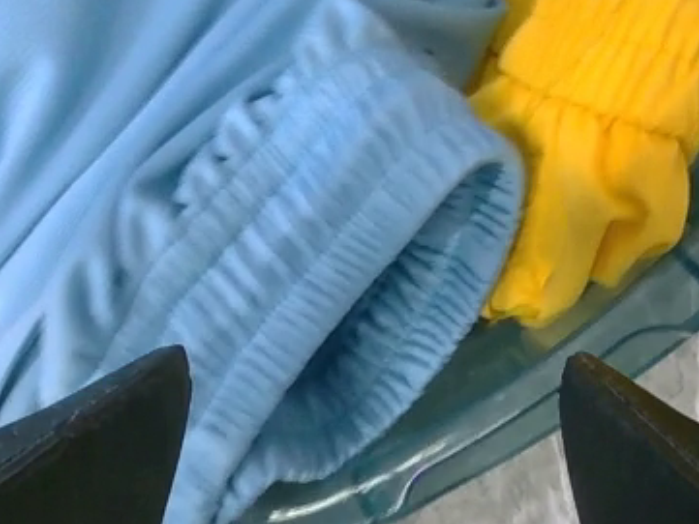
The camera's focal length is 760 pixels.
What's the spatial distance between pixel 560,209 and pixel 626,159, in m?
0.020 m
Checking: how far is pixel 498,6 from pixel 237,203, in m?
0.098 m
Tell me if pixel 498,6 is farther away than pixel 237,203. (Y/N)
Y
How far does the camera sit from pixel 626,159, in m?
0.149 m
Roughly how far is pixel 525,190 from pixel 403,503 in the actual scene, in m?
0.084 m
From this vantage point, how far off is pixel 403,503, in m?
0.190 m
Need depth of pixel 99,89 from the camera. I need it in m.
0.204 m
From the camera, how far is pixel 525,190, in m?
0.179 m
